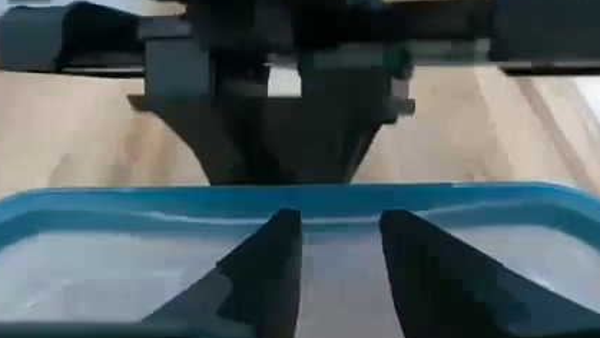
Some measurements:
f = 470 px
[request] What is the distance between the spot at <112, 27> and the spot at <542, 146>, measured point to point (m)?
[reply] 0.167 m
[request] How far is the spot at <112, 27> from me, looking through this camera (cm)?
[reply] 12.5 cm
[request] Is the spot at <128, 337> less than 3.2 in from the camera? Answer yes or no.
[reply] yes
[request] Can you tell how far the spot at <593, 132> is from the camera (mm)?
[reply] 194 mm
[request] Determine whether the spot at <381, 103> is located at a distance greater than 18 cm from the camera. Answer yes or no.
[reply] no
